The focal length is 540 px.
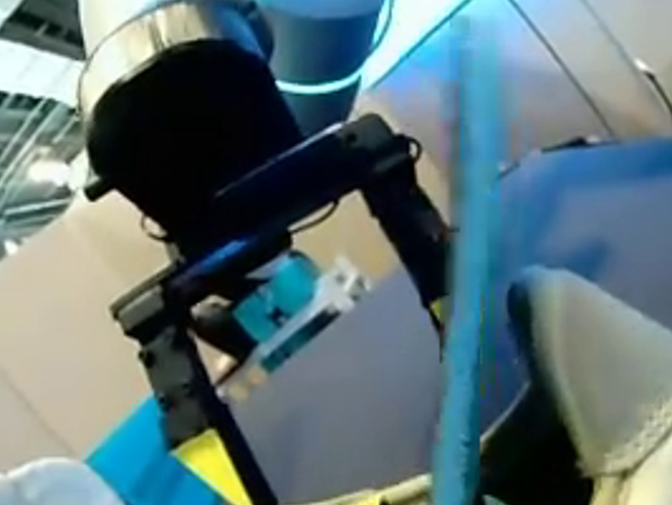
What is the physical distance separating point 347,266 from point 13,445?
69.41 inches

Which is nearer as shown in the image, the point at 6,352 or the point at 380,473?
the point at 380,473

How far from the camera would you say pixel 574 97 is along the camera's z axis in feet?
6.42

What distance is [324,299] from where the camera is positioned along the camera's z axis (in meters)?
2.00

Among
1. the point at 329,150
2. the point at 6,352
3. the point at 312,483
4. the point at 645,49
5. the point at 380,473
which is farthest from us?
the point at 6,352

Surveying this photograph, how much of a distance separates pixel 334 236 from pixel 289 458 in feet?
6.17

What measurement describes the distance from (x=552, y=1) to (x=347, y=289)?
1438mm

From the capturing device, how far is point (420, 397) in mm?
412

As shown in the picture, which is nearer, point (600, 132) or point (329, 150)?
point (329, 150)

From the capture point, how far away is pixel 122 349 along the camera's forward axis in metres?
2.45

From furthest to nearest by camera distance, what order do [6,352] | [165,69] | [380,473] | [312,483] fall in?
1. [6,352]
2. [312,483]
3. [380,473]
4. [165,69]

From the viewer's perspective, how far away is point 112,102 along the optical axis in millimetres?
149

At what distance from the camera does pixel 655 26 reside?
1.81 meters

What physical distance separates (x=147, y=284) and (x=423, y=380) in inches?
11.45

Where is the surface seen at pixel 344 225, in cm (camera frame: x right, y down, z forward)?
(3.8, -11.7, 235.9)

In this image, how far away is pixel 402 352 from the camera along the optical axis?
53.9 cm

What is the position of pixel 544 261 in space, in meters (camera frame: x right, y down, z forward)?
(0.186, 0.007, 0.454)

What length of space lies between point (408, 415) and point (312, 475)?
0.356 ft

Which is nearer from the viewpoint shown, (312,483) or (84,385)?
(312,483)

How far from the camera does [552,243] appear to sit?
0.48 meters

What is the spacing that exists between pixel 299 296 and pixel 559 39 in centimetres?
145.2

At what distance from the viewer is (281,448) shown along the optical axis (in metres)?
0.56

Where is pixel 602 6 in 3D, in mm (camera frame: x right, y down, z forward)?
(1042, -1049, 1838)
